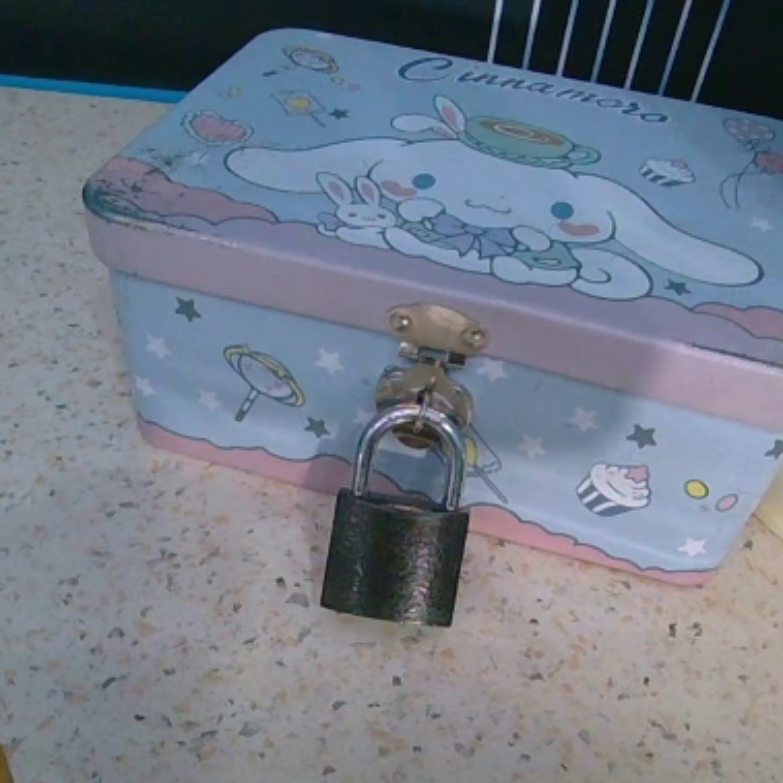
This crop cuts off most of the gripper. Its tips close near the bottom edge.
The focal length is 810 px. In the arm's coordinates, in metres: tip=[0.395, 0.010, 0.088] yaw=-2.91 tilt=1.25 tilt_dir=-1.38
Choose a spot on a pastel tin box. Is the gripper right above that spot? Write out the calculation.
Pastel tin box: pixel (635, 242)
Going straight down, the gripper lands: below the image
Offset right in the image: about 0.054 m
Offset up in the image: about 0.131 m
Image right, in the arm's axes = (cos(yaw), sin(yaw)) = (cos(-2.91), sin(-2.91)) = (-0.973, -0.230)
Image up, in the arm's axes = (-sin(yaw), cos(yaw)) = (0.230, -0.973)
Move = offset right * image right + offset up * image up = 0.054 * (-0.973, -0.230) + 0.131 * (0.230, -0.973) = (-0.022, -0.140) m
Target = tip + move = (0.395, 0.010) + (-0.022, -0.140) = (0.373, -0.130) m
Distance to move = sqrt((-0.022)^2 + (-0.140)^2) = 0.142 m
Lined up (within 0.02 m)? 0.142 >= 0.02, so no
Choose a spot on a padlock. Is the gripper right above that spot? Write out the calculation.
Padlock: pixel (395, 544)
Going straight down, the gripper lands: below the image
Offset right in the image: about 0.003 m
Offset up in the image: about 0.081 m
Image right, in the arm's axes = (cos(yaw), sin(yaw)) = (cos(-2.91), sin(-2.91)) = (-0.973, -0.230)
Image up, in the arm's axes = (-sin(yaw), cos(yaw)) = (0.230, -0.973)
Move = offset right * image right + offset up * image up = 0.003 * (-0.973, -0.230) + 0.081 * (0.230, -0.973) = (0.016, -0.080) m
Target = tip + move = (0.395, 0.010) + (0.016, -0.080) = (0.411, -0.070) m
Distance to move = sqrt(0.016^2 + (-0.080)^2) = 0.082 m
Lined up (within 0.02 m)? 0.082 >= 0.02, so no
